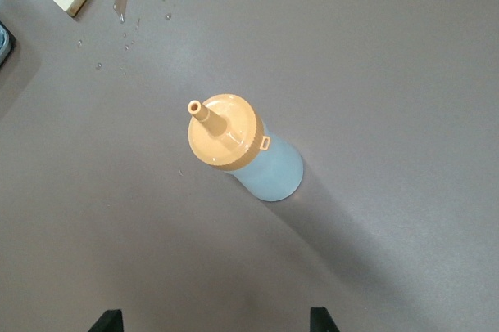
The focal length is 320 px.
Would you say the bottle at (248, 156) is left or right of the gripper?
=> Right.
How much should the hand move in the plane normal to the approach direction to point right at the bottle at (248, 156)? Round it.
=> 1 in right, 3 in up.
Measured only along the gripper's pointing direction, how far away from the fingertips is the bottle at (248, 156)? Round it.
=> Roughly 3 in.
